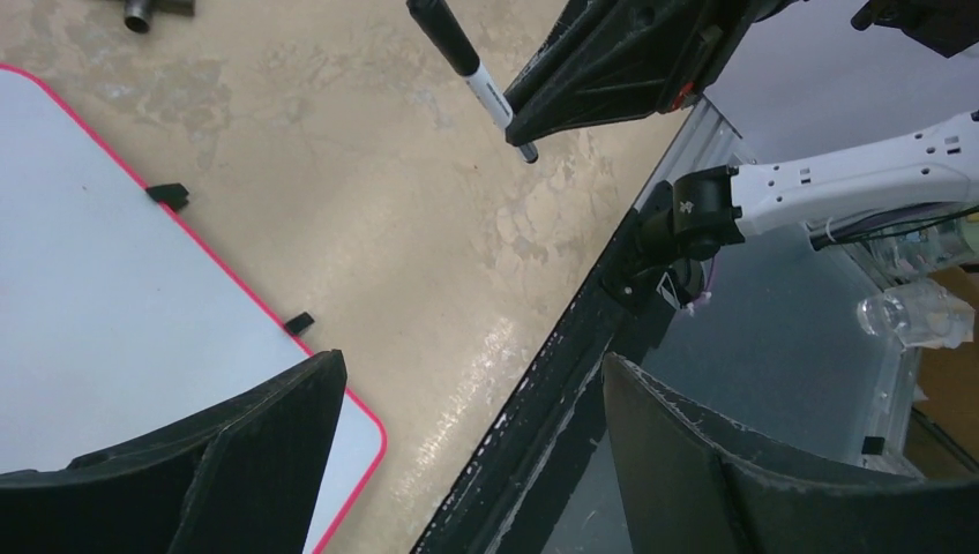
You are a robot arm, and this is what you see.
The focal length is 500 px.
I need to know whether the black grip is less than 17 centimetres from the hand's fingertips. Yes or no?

yes

